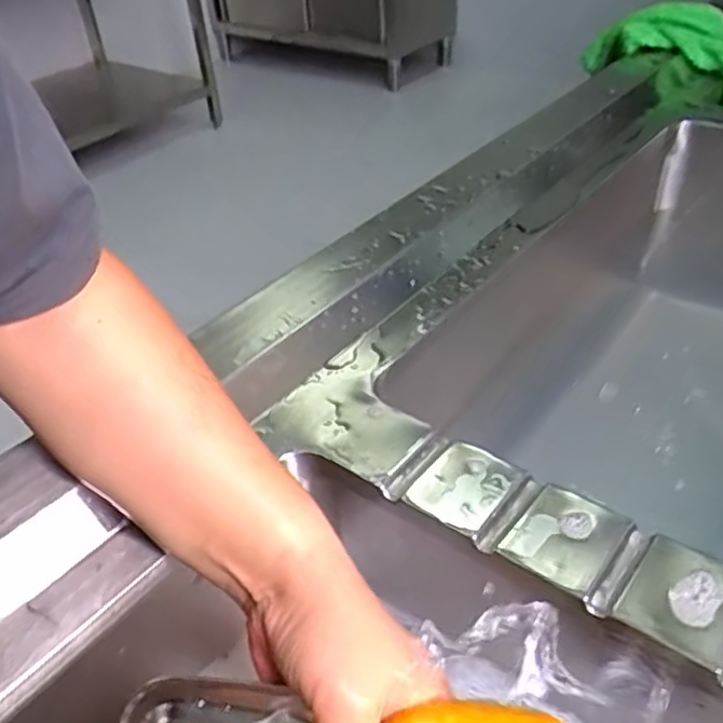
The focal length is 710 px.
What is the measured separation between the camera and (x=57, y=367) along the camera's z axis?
30.6 cm

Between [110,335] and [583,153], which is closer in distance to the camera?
[110,335]

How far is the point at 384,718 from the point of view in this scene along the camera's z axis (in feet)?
0.883

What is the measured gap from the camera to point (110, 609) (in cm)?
30.8

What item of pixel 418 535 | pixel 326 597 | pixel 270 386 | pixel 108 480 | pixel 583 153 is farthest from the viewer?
pixel 583 153

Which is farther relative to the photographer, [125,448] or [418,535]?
[418,535]

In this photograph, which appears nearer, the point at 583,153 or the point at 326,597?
the point at 326,597

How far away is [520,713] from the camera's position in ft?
0.869

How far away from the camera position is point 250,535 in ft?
0.968

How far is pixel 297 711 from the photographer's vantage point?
0.286 metres

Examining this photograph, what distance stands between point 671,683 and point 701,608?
0.110 ft

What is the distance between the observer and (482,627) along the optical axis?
29.3cm

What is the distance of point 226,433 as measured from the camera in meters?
0.314

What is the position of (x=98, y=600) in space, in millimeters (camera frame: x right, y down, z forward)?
(-114, 104, 302)

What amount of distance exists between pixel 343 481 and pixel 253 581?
0.280 feet

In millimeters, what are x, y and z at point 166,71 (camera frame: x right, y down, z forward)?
(-720, -1069, 2662)

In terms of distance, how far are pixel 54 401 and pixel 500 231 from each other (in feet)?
1.169

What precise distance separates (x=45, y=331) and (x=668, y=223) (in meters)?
0.679

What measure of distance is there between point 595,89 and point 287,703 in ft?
2.128

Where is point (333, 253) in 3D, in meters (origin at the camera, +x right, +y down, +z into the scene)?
(-0.019, -0.075, 0.492)

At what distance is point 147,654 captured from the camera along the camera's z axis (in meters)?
0.405

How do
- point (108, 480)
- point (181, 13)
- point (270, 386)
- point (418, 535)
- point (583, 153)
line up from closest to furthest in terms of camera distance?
point (108, 480) < point (418, 535) < point (270, 386) < point (583, 153) < point (181, 13)

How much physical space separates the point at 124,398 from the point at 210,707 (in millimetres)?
138
